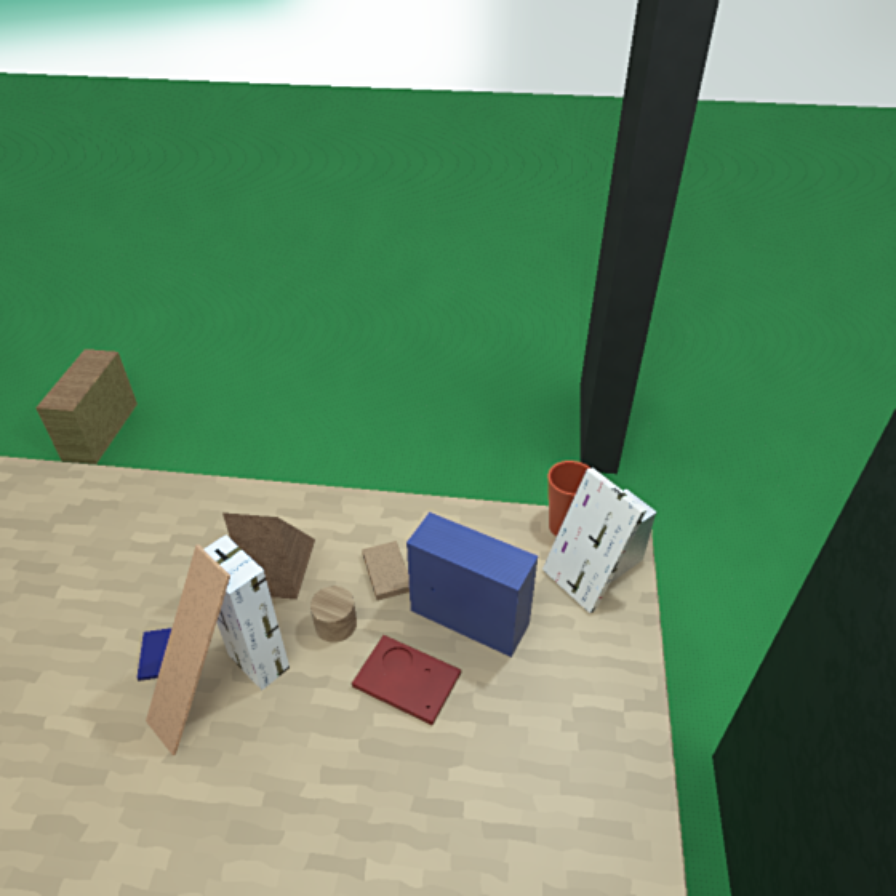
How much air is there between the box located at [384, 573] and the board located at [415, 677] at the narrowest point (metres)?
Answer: 0.06 metres
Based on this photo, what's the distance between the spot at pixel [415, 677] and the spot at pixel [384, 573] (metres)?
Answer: 0.16 metres
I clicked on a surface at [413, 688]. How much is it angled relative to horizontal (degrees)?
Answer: 0 degrees
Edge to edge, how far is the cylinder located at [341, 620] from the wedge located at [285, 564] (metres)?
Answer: 0.04 metres
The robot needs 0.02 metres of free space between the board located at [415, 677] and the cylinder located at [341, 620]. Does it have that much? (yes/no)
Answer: Yes
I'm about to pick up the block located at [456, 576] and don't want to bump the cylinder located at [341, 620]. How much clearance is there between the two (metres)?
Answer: 0.07 metres
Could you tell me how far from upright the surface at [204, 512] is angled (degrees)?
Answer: 90 degrees
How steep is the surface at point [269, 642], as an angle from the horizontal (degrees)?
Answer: 90 degrees
